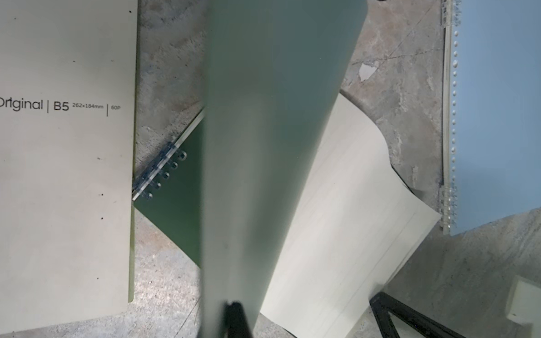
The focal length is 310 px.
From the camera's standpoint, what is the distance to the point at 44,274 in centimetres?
20.0

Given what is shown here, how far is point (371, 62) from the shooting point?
11.87 inches

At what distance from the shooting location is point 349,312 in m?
0.336

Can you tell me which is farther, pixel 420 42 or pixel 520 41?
pixel 520 41

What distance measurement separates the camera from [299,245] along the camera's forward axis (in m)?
0.295

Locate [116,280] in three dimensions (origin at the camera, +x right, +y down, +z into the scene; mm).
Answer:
(-118, 79, 224)

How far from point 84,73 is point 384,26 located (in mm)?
269

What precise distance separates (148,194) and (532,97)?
1.509ft

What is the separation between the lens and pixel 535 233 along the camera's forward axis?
0.464 meters

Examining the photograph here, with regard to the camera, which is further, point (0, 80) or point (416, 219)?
point (416, 219)

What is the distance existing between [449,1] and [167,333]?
1.306 ft

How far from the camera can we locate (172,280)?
24.5cm

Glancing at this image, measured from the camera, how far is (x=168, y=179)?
9.02 inches

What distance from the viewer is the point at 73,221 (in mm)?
202

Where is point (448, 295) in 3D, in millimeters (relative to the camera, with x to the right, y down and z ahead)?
(199, 133, 402)

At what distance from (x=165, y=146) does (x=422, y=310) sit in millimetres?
335

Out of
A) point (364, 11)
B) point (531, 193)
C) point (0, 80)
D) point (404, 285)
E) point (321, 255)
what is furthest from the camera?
point (531, 193)

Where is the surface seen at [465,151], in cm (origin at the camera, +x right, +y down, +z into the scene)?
(21.2, -2.1, 37.6)

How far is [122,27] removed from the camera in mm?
195

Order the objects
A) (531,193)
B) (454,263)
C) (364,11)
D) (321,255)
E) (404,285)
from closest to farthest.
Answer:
(364,11)
(321,255)
(404,285)
(454,263)
(531,193)

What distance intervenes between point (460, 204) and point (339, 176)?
170mm

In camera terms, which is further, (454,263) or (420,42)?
(454,263)

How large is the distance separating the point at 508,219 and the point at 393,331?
227mm
